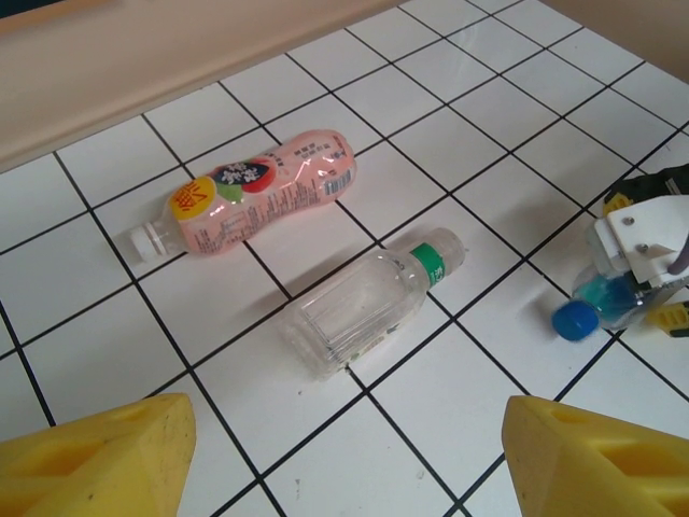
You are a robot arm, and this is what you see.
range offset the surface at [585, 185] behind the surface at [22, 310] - 98 millimetres.
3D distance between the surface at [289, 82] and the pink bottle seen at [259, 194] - 232 millimetres.
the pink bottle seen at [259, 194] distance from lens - 362 millimetres.
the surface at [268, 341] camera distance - 353 millimetres.
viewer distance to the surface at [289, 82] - 525 millimetres.
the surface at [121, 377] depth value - 333 millimetres.
